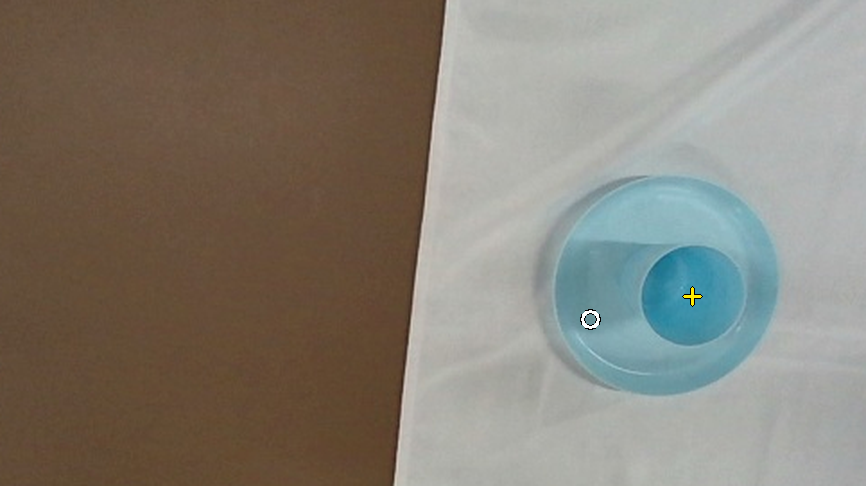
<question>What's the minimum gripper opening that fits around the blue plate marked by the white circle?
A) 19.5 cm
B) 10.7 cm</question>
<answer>A</answer>
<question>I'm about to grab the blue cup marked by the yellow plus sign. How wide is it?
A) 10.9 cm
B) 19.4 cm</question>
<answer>B</answer>
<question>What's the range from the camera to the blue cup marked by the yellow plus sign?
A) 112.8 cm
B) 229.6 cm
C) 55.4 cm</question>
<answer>C</answer>
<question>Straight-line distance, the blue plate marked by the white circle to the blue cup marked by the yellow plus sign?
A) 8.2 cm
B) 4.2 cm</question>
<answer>A</answer>
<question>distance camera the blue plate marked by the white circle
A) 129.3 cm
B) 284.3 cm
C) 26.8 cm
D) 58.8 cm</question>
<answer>D</answer>
